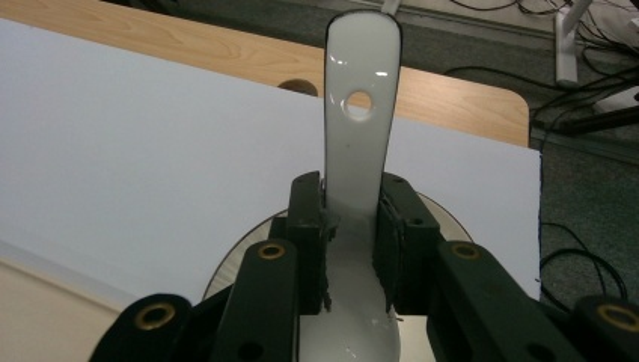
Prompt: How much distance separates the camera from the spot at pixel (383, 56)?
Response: 8.0cm.

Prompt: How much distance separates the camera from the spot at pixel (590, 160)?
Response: 108.4cm.

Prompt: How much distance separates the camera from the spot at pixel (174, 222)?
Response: 26.8cm.

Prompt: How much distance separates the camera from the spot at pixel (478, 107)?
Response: 35.4cm.

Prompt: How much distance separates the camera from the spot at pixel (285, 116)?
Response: 32.4cm.

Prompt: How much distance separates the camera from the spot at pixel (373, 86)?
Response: 8.3cm.

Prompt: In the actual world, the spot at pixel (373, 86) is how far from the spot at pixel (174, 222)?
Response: 23.5cm.

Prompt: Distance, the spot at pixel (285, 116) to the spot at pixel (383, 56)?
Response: 25.0cm.

